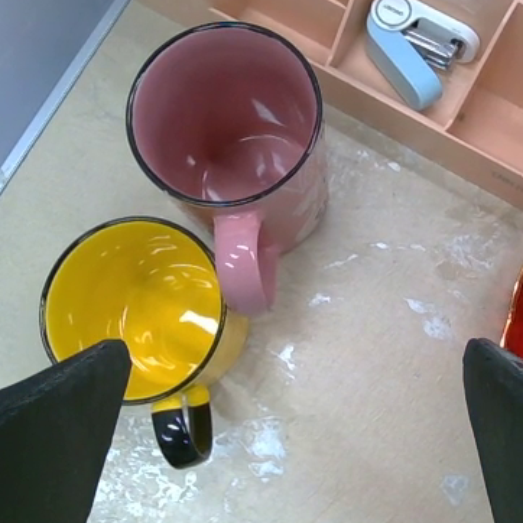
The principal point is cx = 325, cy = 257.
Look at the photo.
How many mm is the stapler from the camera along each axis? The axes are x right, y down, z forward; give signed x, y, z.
(53, -127, 327)
